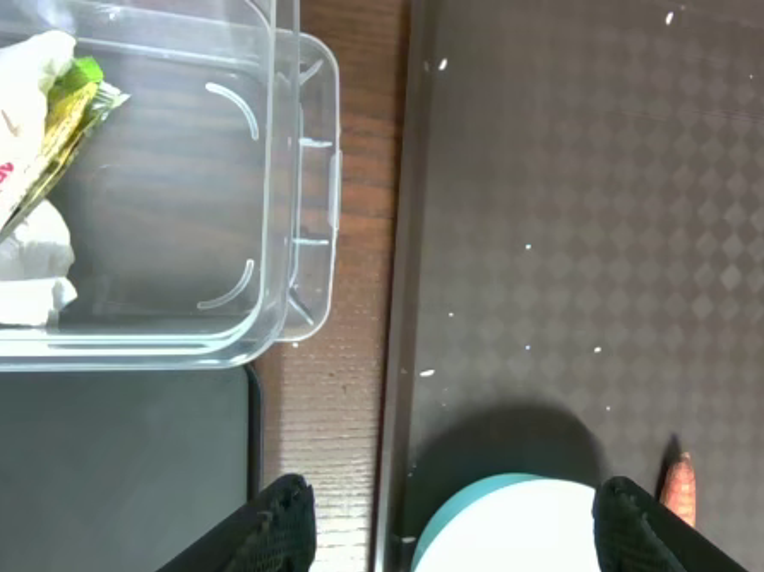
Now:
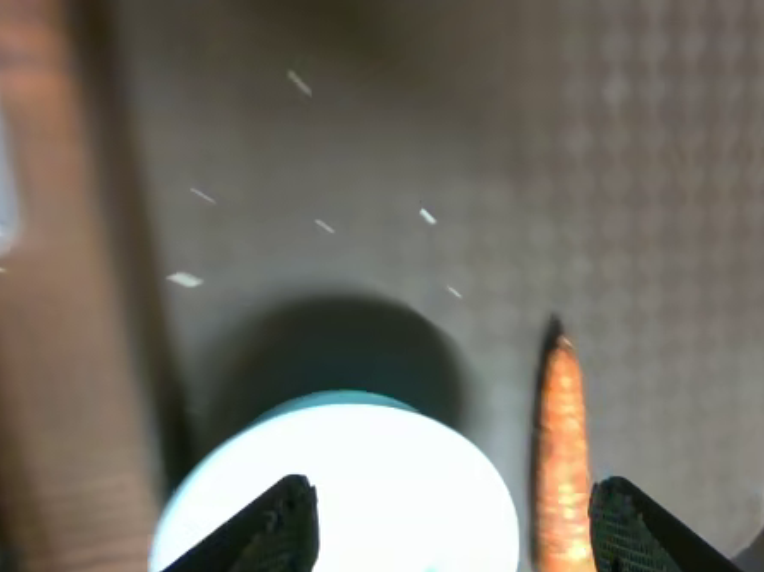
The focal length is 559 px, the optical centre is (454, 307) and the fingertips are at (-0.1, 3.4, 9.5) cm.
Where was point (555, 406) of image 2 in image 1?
[676, 506]
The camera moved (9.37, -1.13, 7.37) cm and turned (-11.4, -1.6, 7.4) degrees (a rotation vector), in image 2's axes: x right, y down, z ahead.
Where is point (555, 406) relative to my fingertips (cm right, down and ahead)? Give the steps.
Match in image 1: (676, 506)
Lens distortion: small
Corrected for the turn = (676, 506) rotated by (11.4, 1.6, -7.4) degrees = (700, 360)
Disparity in x = 700 - 555 = 145 px
Pixels from centre = 700 - 454 = 246 px
Depth = (focal length * move right - pixels from centre * move ahead) / disparity = (559 * 9.37 - 246 * 7.37) / 145 = (5237.83 - 1813.02) / 145 = 3424.81 / 145 = 23.6 cm
Right of the camera = (x - centre x) * depth / focal length = (555 - 454) * 23.6 / 559 = 4.3 cm
Down from the camera = (y - centre y) * depth / focal length = (406 - 307) * 23.6 / 559 = 4.2 cm
From the fingertips = (right, down, depth) - fingertips = (4.3, 4.2, 23.6) - (-0.1, 3.4, 9.5) = (4.4, 0.8, 14.1) cm
Between the fingers? no
